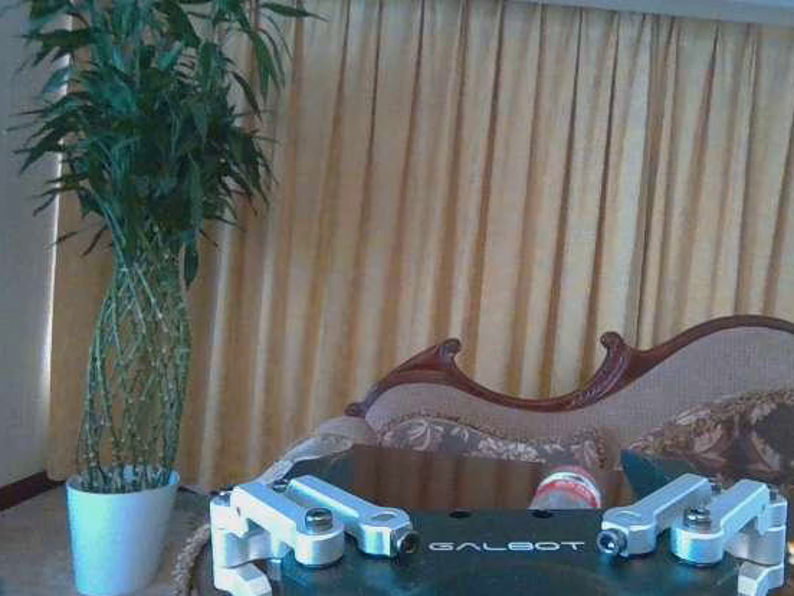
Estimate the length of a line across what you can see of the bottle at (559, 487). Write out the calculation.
Actual size ≈ 5.7 cm
Edge pixels: (538, 487), (597, 487)
Size in pixels = 597 − 538 = 59 px
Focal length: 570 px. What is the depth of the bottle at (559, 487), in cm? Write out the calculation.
Distance from the camera = focal length × actual size / size in pixels = 570 × 5.7 / 59 = 55.1 cm
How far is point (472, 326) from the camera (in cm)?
252.0
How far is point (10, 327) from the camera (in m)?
2.299
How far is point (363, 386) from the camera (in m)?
2.536
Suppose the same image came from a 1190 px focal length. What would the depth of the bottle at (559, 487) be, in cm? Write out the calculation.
Distance from the camera = focal length × actual size / size in pixels = 1190 × 5.7 / 59 = 115.0 cm
